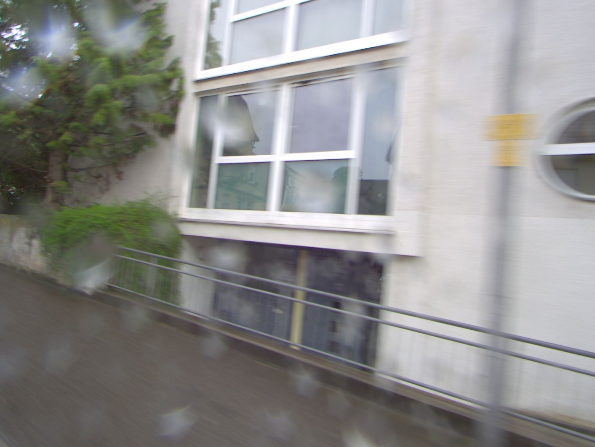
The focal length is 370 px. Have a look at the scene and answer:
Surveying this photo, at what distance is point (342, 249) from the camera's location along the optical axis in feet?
18.6

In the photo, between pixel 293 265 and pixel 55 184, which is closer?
pixel 55 184

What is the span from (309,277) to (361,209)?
2.03m

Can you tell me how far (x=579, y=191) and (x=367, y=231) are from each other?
3.20 meters

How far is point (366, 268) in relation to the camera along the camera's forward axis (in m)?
6.62

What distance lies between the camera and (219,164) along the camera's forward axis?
7.12m

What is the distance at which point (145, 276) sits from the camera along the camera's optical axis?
6.39 meters

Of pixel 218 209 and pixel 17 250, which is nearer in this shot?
pixel 218 209

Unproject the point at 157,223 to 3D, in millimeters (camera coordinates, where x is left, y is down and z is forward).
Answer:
(2557, 3, 6657)

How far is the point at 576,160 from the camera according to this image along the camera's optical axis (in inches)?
221

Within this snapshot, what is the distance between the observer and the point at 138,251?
645cm

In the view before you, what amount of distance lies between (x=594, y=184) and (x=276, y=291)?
643 cm

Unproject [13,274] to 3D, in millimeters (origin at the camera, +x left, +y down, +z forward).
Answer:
(5540, 960, 7062)

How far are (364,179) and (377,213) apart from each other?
558mm

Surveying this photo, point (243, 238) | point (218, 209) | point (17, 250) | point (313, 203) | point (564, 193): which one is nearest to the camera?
point (564, 193)

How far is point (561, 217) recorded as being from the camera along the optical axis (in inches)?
180

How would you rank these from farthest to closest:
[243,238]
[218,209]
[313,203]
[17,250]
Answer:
[17,250]
[218,209]
[243,238]
[313,203]

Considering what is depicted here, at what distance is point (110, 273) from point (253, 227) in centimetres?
249

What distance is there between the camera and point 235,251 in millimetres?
8899

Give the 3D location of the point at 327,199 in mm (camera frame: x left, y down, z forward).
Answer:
(-507, -387, 6180)

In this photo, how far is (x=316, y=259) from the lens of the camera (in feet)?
23.3

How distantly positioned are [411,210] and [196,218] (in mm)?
4198

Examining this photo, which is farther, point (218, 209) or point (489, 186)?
point (218, 209)
